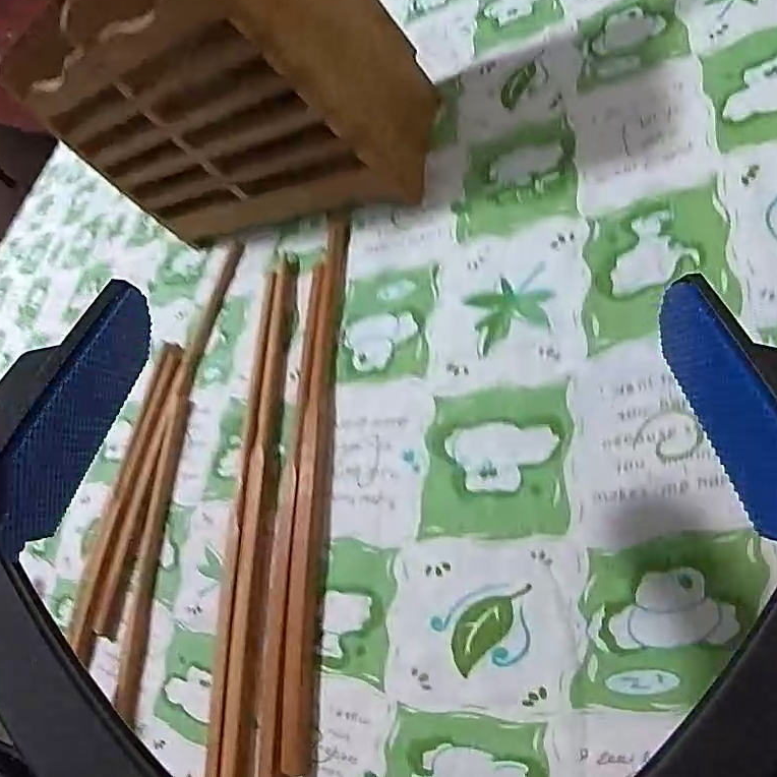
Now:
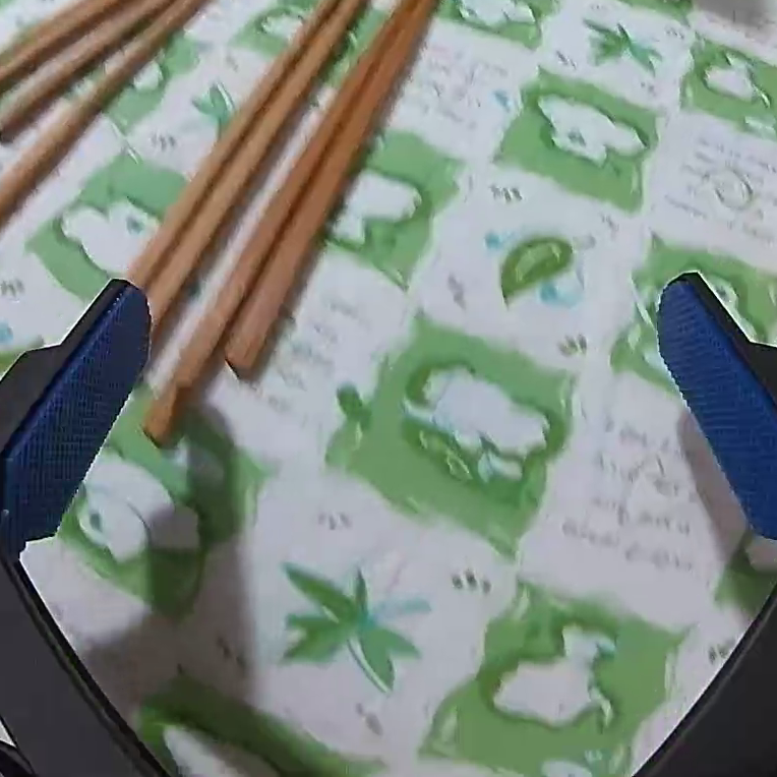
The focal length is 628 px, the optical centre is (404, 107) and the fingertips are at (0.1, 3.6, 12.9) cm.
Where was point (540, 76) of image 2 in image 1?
[438, 409]
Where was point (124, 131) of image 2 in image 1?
[170, 609]
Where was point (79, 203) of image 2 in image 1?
[169, 675]
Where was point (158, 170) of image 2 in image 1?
[199, 634]
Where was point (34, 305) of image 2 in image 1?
[175, 753]
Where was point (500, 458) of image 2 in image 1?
out of view
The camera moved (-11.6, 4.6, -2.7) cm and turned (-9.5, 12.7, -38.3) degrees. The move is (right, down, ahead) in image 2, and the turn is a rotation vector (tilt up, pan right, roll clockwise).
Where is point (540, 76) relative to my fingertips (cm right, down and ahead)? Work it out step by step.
Same point in image 1: (438, 409)
Lens distortion: large, but it has little effect on this depth
Without the rotation = (438, 409) rotated by (9.5, -12.7, 38.3) degrees = (150, 219)
Parallax in x = 150 - 540 = -390 px
Pixels from centre = 150 - 404 = -254 px
Depth = (focal length · move right - pixels from centre · move ahead) / parallax = (628 · (-11.6) - (-254) · (-2.7)) / (-390) = (-7284.8 - 685.8) / (-390) = -7970.6 / (-390) = 20.4 cm
Right of the camera = (x - centre x) · depth / focal length = (540 - 404) · 20.4 / 628 = 4.4 cm
Down from the camera = (y - centre y) · depth / focal length = (76 - 107) · 20.4 / 628 = -1.0 cm
From the fingertips = (right, down, depth) - fingertips = (4.4, -1.0, 20.4) - (0.1, 3.6, 12.9) = (4.3, -4.6, 7.5) cm
Would the fingertips close on that exact spot? no
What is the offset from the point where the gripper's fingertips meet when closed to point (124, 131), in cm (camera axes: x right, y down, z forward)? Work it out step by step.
Same point in image 1: (170, 609)
Lens distortion: too large to triangulate
Estimated depth ≈ 17.3 cm
Right of the camera ≈ -8.3 cm
Down from the camera ≈ 0.7 cm
From the fingertips = (right, down, depth) - fingertips = (-8.3, 0.7, 17.3) - (0.1, 3.6, 12.9) = (-8.4, -2.9, 4.4) cm
Would the fingertips close on that exact spot? no
